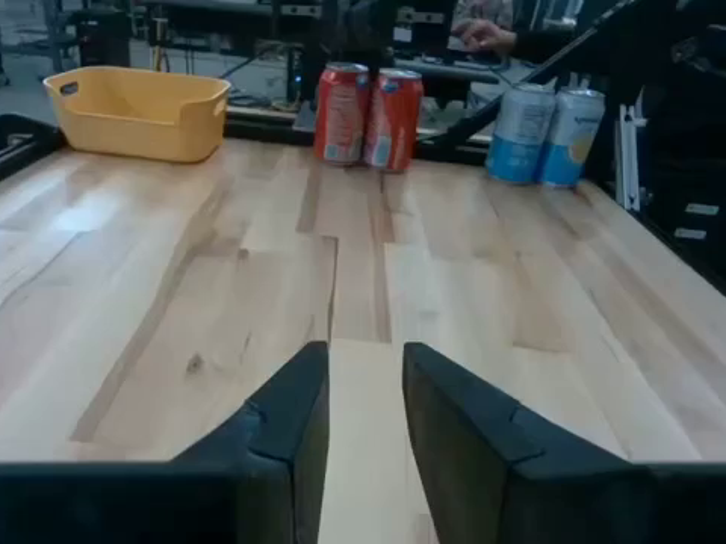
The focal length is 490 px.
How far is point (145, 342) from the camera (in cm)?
32.0
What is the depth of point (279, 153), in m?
0.676
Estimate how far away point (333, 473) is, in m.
0.249
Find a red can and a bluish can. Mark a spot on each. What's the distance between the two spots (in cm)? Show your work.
Red can: pixel (398, 91), depth ≈ 60.3 cm
Bluish can: pixel (522, 126), depth ≈ 62.7 cm
Difference in the image plane ≈ 16.7 cm
Depth difference = 62.7 - 60.3 = 2.4 cm
Total distance = √(difference in the image plane² + depth difference²) = √(16.7² + 2.4²) = 16.9 cm
